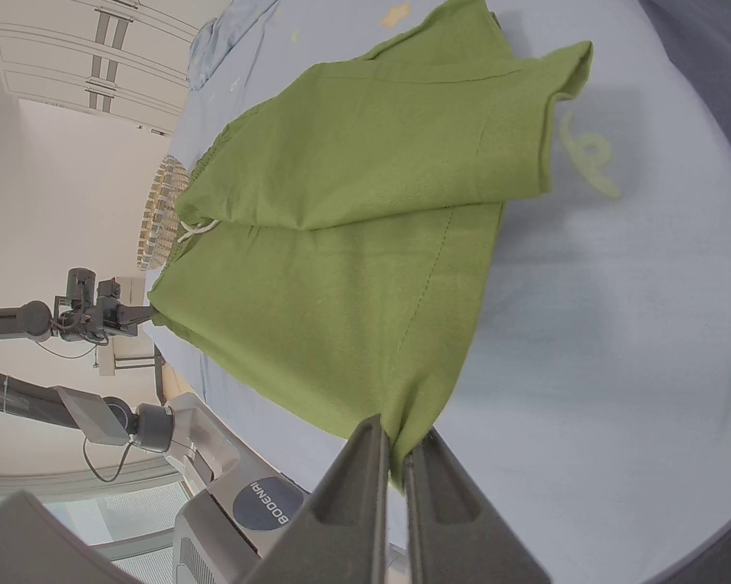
- depth reading for the surface at (x=339, y=249): 7 inches
- estimated depth of the surface at (x=481, y=216): 5 inches
- camera proximity the surface at (x=396, y=116) vs the surface at (x=437, y=189): the surface at (x=437, y=189)
- spatial distance the surface at (x=332, y=446) to the surface at (x=580, y=188): 9 inches
- the surface at (x=580, y=188) z distance from camera: 4 inches
